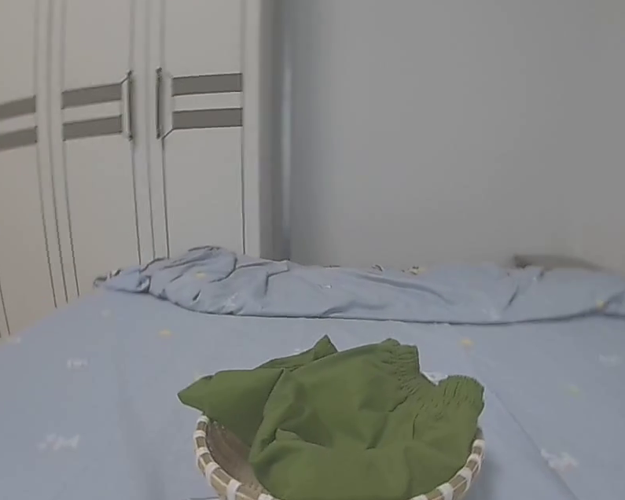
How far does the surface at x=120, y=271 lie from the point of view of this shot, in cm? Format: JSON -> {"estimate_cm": 122.2}
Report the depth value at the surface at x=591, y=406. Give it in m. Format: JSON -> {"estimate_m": 0.512}
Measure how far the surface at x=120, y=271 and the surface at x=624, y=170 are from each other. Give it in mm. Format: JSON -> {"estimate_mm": 2059}
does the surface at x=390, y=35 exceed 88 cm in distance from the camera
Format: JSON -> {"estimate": true}
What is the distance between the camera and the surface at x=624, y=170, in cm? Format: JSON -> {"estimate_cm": 154.9}
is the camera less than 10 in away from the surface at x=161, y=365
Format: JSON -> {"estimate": false}
